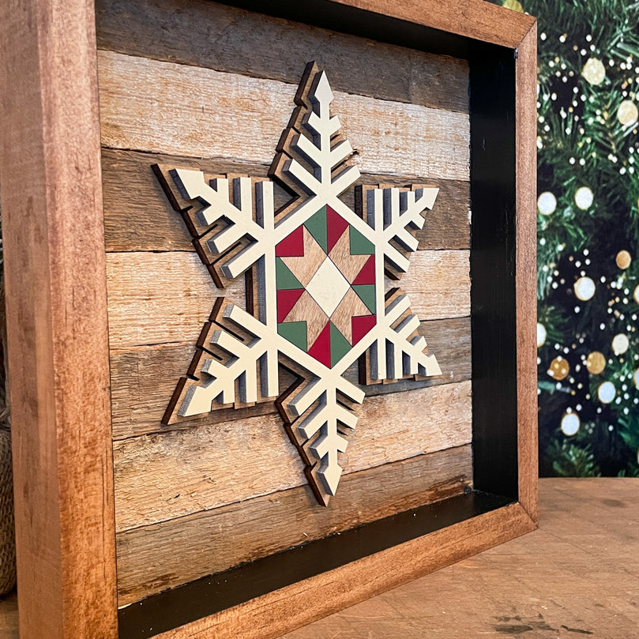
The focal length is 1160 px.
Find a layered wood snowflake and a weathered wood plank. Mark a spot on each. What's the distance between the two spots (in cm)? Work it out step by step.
Layered wood snowflake: at (303, 284), depth ≈ 59.1 cm
Weathered wood plank: at (268, 46), depth ≈ 58.3 cm
Offset in the image plane ≈ 12.1 cm
Depth offset = 59.1 - 58.3 = 0.8 cm
Straight-line distance = sqrt(offset in the image plane^2 + depth offset^2) = sqrt(12.1^2 + 0.8^2) = 12.1 cm
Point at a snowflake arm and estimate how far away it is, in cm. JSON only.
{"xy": [227, 365], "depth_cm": 56.4}
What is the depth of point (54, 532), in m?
0.474
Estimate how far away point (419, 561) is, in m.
0.597
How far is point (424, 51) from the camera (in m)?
0.653
